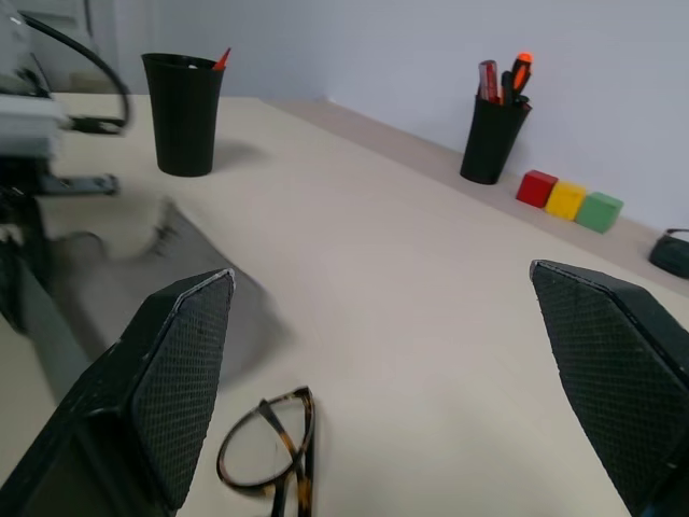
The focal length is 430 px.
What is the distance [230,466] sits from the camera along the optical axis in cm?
18.8

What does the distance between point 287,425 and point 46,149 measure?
205 mm

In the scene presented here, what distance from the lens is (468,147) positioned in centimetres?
64.3

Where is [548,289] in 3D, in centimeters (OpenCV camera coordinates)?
(4.6, 0.8, 9.2)

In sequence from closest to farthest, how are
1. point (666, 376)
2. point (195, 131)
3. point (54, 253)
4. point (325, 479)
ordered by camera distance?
point (666, 376)
point (325, 479)
point (54, 253)
point (195, 131)

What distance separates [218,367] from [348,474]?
0.135 metres

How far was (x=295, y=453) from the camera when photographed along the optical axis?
0.198 m

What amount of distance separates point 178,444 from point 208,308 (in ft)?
0.084

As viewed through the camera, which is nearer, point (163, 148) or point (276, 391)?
point (276, 391)

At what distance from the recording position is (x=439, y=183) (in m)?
0.610

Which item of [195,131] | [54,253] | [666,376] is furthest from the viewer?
[195,131]

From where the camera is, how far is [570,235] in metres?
0.520

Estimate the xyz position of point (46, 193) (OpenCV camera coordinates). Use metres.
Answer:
(-0.188, -0.039, 0.269)

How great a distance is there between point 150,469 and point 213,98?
0.450 m

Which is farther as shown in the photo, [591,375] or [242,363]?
[242,363]

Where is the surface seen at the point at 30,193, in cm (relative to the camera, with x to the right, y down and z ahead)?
(-18.7, -3.7, 25.4)

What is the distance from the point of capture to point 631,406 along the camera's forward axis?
67 mm

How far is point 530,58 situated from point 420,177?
21.7 centimetres

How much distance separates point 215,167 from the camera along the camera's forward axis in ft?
1.688

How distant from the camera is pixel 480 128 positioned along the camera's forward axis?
2.012 feet

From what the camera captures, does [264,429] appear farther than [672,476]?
Yes

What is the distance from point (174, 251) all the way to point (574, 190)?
508 millimetres

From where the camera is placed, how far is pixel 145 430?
5.9cm
